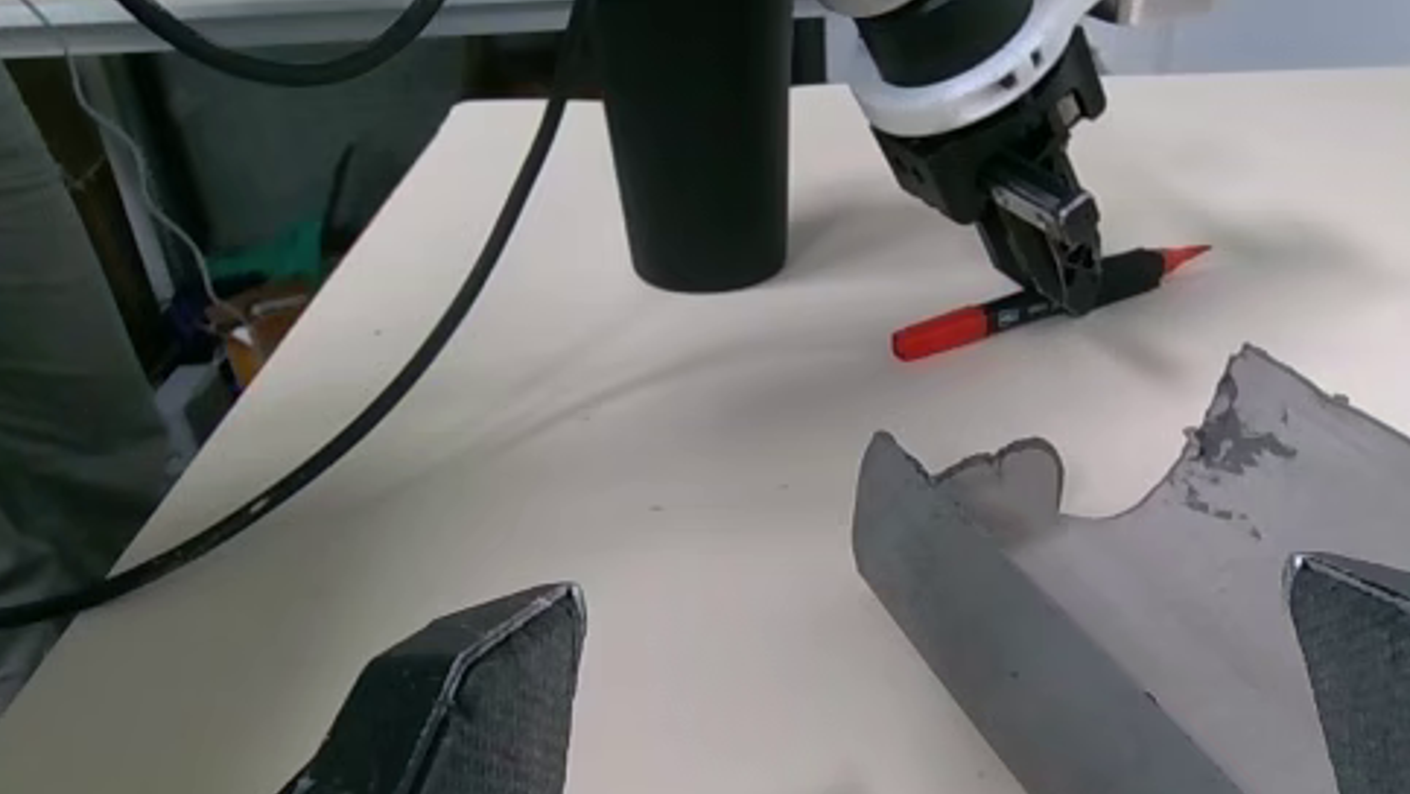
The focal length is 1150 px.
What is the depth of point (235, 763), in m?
0.231
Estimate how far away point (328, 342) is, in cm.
39.5
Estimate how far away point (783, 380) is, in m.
0.359
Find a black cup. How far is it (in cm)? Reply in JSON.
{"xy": [681, 94], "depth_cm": 37.3}
